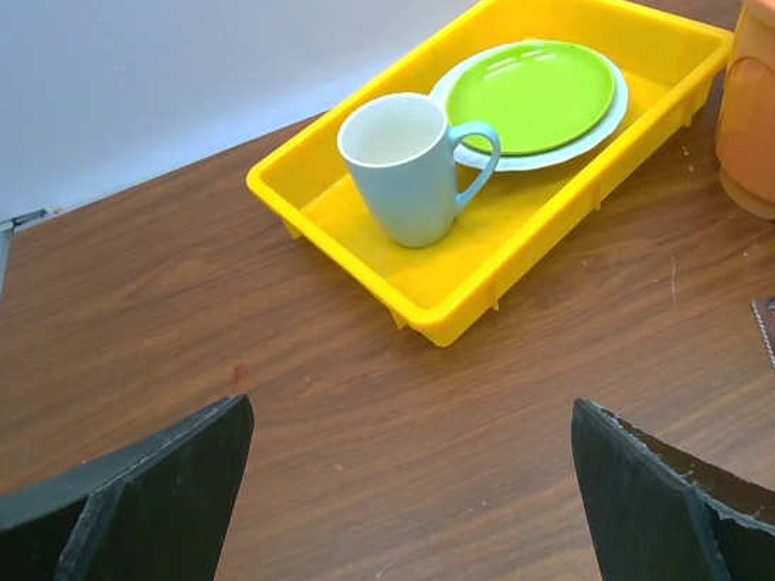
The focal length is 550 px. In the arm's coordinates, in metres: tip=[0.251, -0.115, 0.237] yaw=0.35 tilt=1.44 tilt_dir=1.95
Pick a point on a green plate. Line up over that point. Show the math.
Green plate: pixel (541, 92)
Spot straight below the gripper: (501, 566)
Error right in the picture ≈ 0.066 m
Error up in the picture ≈ 0.384 m
Picture right, in the arm's axes = (cos(yaw), sin(yaw)) = (cos(0.35), sin(0.35)) = (0.939, 0.343)
Picture up, in the arm's axes = (-sin(yaw), cos(yaw)) = (-0.343, 0.939)
Move = error right · picture right + error up · picture up = 0.066 · (0.939, 0.343) + 0.384 · (-0.343, 0.939) = (-0.070, 0.383) m
Goal = tip + move = (0.251, -0.115) + (-0.070, 0.383) = (0.181, 0.268) m
Distance to move = √((-0.070)² + 0.383²) = 0.389 m
Lined up to begin with (within 0.02 m)? 0.389 ≥ 0.02, so no
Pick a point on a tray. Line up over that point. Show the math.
Tray: pixel (435, 288)
Spot straight below the gripper: (501, 566)
Error right in the picture ≈ -0.040 m
Error up in the picture ≈ 0.209 m
Picture right, in the arm's axes = (cos(yaw), sin(yaw)) = (cos(0.35), sin(0.35)) = (0.939, 0.343)
Picture up, in the arm's axes = (-sin(yaw), cos(yaw)) = (-0.343, 0.939)
Move = error right · picture right + error up · picture up = -0.040 · (0.939, 0.343) + 0.209 · (-0.343, 0.939) = (-0.109, 0.183) m
Goal = tip + move = (0.251, -0.115) + (-0.109, 0.183) = (0.142, 0.068) m
Distance to move = √((-0.109)² + 0.183²) = 0.213 m
Lined up to begin with (within 0.02 m)? 0.213 ≥ 0.02, so no
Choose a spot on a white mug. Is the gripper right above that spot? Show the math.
White mug: pixel (397, 142)
Spot straight below the gripper: (501, 566)
Error right in the picture ≈ -0.052 m
Error up in the picture ≈ 0.288 m
Picture right, in the arm's axes = (cos(yaw), sin(yaw)) = (cos(0.35), sin(0.35)) = (0.939, 0.343)
Picture up, in the arm's axes = (-sin(yaw), cos(yaw)) = (-0.343, 0.939)
Move = error right · picture right + error up · picture up = -0.052 · (0.939, 0.343) + 0.288 · (-0.343, 0.939) = (-0.148, 0.253) m
Goal = tip + move = (0.251, -0.115) + (-0.148, 0.253) = (0.103, 0.138) m
Distance to move = √((-0.148)² + 0.253²) = 0.293 m
Lined up (within 0.02 m)? 0.293 ≥ 0.02, so no
